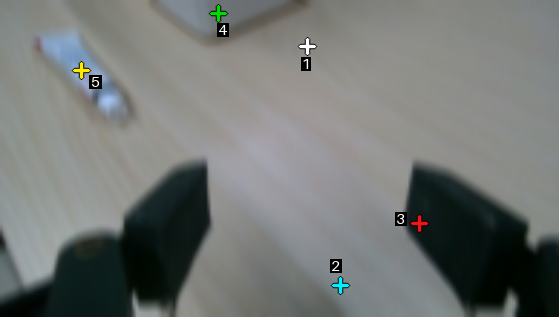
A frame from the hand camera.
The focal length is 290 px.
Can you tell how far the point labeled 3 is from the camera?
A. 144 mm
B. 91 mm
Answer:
B. 91 mm
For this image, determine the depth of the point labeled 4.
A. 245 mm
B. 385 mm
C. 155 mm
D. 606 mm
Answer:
A. 245 mm
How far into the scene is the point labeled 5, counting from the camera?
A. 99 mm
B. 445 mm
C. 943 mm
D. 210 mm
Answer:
D. 210 mm
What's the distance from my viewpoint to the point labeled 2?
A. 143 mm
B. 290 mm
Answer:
A. 143 mm
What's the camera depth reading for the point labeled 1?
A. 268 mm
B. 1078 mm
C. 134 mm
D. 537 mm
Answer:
A. 268 mm
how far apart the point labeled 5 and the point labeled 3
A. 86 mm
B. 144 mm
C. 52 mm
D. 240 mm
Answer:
D. 240 mm
